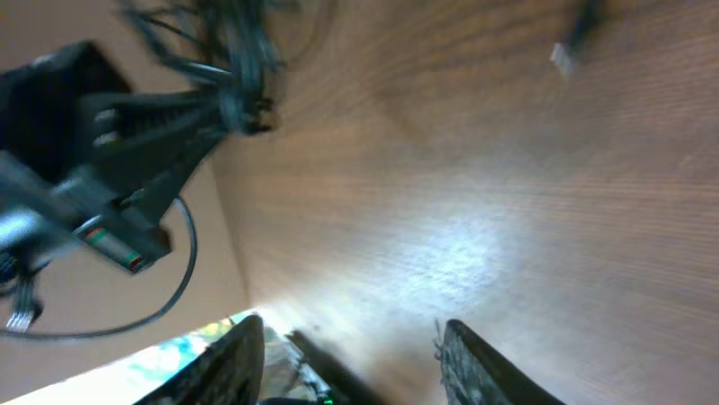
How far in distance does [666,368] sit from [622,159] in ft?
0.294

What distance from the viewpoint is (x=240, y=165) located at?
0.649 m

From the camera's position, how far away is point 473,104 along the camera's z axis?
0.199m

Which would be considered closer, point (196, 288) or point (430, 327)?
point (430, 327)

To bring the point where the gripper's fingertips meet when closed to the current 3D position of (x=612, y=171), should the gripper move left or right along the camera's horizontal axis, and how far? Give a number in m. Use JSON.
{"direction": "right", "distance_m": 0.105}

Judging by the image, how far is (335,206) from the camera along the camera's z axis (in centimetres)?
37.4

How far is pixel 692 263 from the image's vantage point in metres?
0.134

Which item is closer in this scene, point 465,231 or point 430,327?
point 465,231

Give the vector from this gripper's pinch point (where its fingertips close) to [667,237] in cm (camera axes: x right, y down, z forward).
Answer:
(11.9, -2.1, 4.3)

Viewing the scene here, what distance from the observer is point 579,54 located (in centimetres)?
14.8

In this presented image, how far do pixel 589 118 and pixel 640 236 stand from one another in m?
0.052

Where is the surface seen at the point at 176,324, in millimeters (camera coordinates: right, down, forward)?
(-416, 285, 842)

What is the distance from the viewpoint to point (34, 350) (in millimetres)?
712

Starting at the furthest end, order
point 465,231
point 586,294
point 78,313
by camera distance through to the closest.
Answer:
point 78,313, point 465,231, point 586,294

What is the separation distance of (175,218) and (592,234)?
33.31 inches

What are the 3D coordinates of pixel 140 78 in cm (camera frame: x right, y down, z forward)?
(-46.2, -26.5, 77.7)

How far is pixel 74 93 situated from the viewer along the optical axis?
18.8 cm

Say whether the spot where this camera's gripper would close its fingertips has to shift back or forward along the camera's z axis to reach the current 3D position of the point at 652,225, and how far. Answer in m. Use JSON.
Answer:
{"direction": "forward", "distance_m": 0.047}

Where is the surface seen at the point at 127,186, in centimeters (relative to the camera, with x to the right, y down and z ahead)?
(-10.6, -0.7, 16.8)

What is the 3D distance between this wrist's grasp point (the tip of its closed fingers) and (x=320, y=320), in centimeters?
42.9

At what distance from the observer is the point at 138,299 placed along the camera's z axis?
0.801 meters

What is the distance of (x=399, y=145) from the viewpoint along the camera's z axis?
0.262 m

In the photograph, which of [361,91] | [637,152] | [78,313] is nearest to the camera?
[637,152]

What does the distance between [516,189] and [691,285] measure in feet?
0.257

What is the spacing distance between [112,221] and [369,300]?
0.248 meters

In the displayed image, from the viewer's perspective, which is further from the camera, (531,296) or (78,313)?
(78,313)

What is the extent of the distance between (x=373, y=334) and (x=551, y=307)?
21.8 cm
